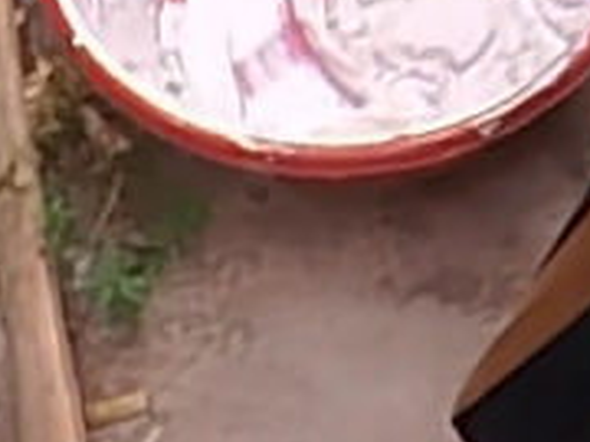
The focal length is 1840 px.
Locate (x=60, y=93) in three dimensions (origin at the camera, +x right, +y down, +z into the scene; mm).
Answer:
(-103, -56, 800)

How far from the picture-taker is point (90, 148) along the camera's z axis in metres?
0.811

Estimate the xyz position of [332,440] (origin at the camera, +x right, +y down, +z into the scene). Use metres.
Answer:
(0.016, 0.091, 0.767)

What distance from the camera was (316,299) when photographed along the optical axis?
31.18 inches

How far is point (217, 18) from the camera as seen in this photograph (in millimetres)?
862

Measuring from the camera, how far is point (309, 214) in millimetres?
804

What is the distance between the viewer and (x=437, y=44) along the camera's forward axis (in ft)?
2.745

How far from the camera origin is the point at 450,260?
79.3 cm

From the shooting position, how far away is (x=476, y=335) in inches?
30.80

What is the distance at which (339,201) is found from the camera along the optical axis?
2.633ft

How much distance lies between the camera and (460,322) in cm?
78.5

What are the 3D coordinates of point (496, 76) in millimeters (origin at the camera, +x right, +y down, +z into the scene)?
(91, -65, 826)
